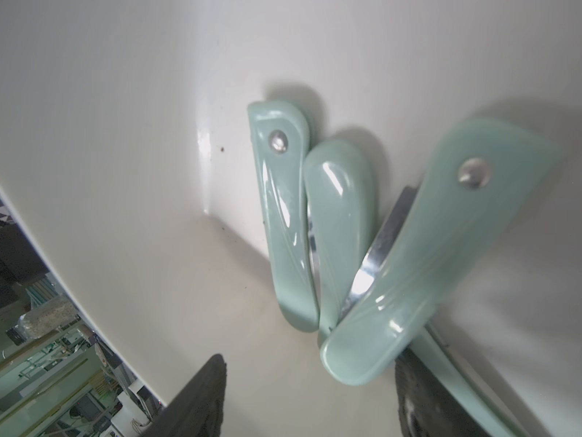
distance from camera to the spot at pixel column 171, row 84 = 3.7 in
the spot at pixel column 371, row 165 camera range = 3.1 in
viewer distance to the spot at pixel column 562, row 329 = 2.8 in
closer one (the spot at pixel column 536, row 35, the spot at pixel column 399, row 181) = the spot at pixel column 536, row 35
